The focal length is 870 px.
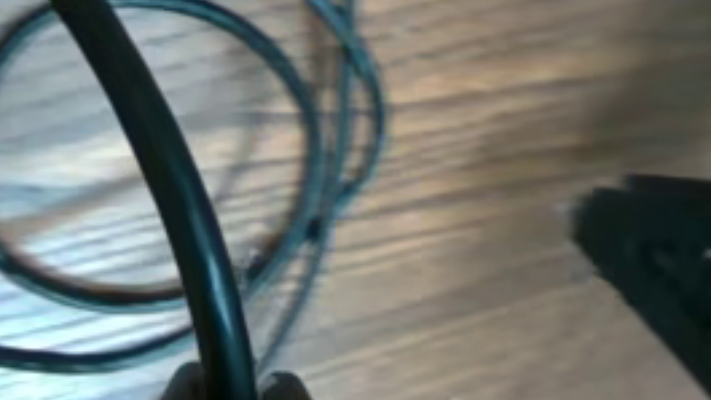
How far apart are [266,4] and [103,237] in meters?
0.070

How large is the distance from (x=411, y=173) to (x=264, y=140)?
4.9 cm

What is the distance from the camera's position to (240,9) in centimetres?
20.4

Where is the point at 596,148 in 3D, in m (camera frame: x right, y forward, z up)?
(0.075, 0.286, 0.017)

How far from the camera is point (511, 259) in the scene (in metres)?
0.287

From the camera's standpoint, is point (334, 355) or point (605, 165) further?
point (605, 165)

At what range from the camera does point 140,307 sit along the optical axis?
224 millimetres

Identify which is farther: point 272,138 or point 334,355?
point 334,355

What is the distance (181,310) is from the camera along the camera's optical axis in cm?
23.0

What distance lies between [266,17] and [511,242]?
0.384ft

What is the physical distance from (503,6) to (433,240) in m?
0.071

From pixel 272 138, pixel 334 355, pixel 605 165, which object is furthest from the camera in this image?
pixel 605 165

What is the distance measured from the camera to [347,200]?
243 millimetres

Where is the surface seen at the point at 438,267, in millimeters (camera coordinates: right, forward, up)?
(24, 272, -20)

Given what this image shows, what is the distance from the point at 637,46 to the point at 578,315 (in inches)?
3.72

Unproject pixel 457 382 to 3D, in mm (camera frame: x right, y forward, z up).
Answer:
(32, 297, -58)

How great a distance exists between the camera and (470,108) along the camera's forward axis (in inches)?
9.98

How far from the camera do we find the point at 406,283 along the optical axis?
26.8 centimetres

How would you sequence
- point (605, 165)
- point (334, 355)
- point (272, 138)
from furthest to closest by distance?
point (605, 165) > point (334, 355) > point (272, 138)

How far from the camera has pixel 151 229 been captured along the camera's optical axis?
217 millimetres

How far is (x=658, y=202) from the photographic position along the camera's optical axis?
0.723 feet
